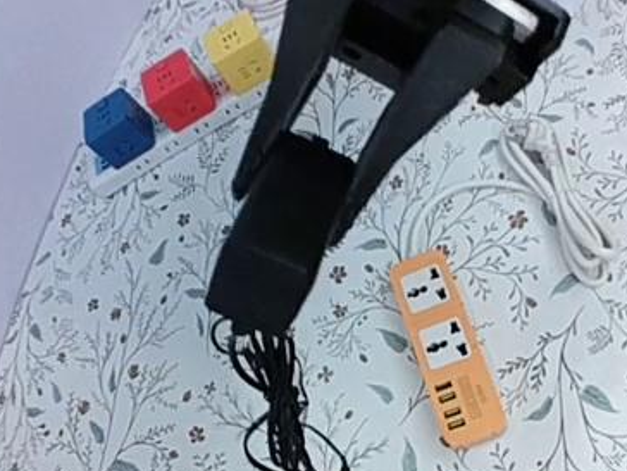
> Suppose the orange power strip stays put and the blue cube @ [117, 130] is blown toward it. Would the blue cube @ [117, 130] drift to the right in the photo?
yes
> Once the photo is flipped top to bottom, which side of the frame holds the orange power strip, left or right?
right
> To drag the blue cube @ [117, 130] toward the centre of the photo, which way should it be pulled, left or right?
right
